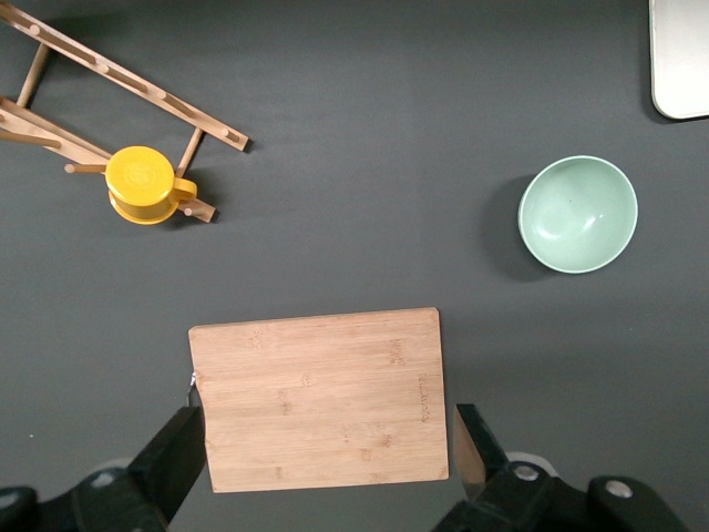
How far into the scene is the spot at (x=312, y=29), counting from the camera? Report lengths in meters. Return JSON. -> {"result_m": 0.526}
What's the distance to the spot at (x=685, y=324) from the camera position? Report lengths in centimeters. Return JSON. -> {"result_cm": 55.7}
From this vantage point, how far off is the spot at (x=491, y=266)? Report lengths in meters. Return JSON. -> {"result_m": 0.556}
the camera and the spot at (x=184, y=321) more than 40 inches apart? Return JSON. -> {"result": false}
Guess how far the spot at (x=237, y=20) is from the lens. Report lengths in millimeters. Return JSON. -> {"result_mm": 527}
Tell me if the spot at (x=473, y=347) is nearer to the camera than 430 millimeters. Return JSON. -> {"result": false}
